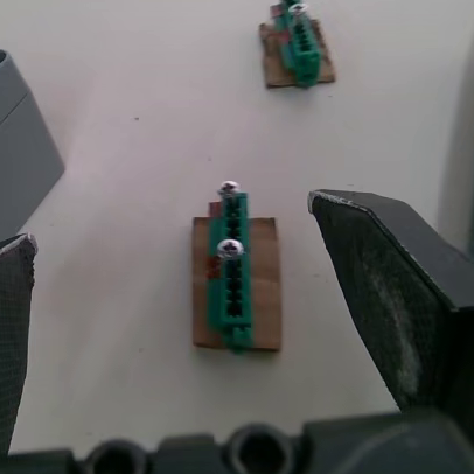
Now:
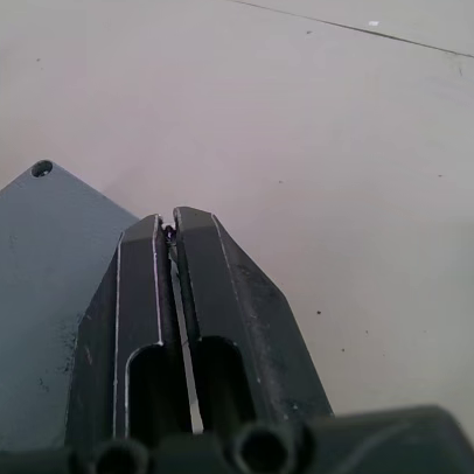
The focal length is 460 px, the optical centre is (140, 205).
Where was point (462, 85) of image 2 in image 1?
out of view
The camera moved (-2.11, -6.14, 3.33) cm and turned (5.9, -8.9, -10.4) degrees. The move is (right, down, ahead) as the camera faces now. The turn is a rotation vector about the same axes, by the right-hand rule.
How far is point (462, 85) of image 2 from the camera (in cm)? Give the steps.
In image 1: out of view, so can't triangulate
Estimated depth ~ 21.4 cm
